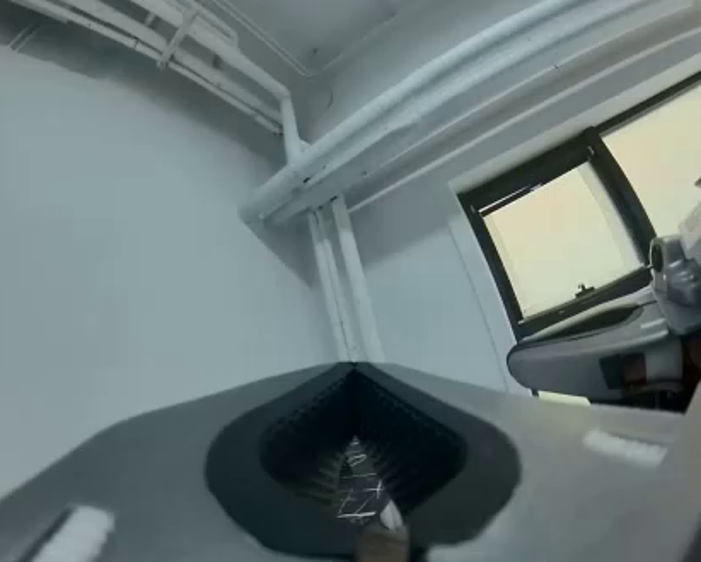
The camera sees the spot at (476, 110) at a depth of 108 cm.
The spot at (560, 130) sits 102 cm from the camera.
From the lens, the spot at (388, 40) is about 133 cm away.
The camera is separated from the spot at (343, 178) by 132 cm.
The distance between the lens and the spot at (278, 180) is 127 cm.
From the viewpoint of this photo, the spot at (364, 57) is 143 cm away.
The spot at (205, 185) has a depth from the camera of 133 cm.
